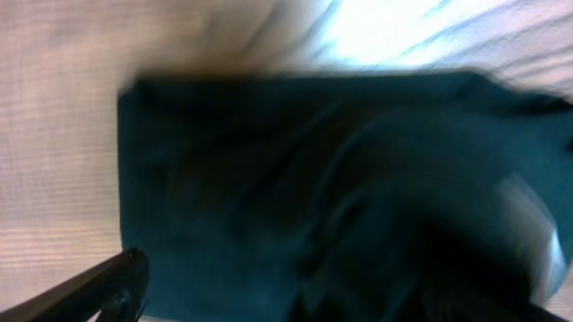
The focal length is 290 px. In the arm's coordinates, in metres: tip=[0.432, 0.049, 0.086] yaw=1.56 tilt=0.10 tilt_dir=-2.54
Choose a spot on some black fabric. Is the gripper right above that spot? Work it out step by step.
Black fabric: pixel (303, 182)
Going straight down, the gripper lands at: (294, 170)
Gap right in the image ≈ 0.006 m
Gap up in the image ≈ -0.006 m
Image right, in the arm's axes = (cos(yaw), sin(yaw)) = (cos(1.56), sin(1.56)) = (0.011, 1.000)
Image up, in the arm's axes = (-sin(yaw), cos(yaw)) = (-1.000, 0.011)
Move = gap right · image right + gap up · image up = 0.006 · (0.011, 1.000) + (-0.006) · (-1.000, 0.011) = (0.006, 0.006) m
Goal = tip + move = (0.432, 0.049) + (0.006, 0.006) = (0.438, 0.055) m
Length of the move = √(0.006² + 0.006²) = 0.008 m
Lined up (within 0.02 m)? 0.008 < 0.02, so yes
